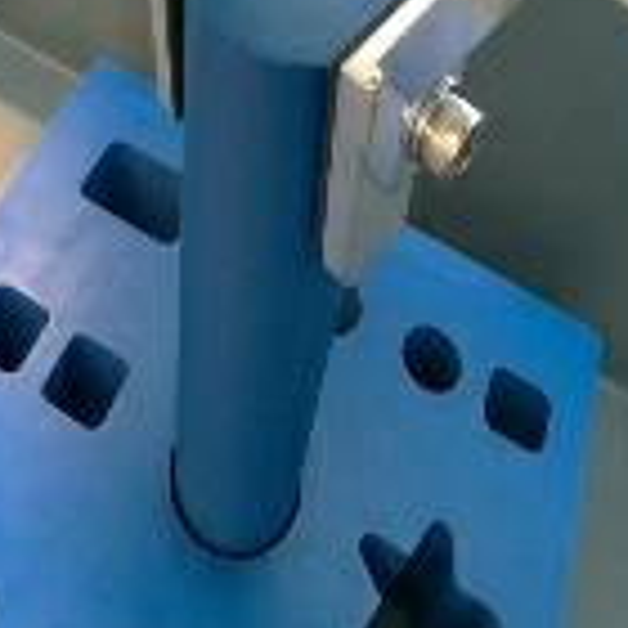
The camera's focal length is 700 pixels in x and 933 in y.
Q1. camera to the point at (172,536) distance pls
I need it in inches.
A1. 8.4 inches

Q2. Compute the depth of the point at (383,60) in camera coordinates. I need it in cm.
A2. 10.9 centimeters

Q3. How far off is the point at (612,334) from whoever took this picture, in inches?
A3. 13.3 inches

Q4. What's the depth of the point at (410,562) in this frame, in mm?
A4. 255 millimeters

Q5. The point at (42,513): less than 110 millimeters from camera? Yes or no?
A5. no

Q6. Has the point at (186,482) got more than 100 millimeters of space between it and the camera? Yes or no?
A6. yes

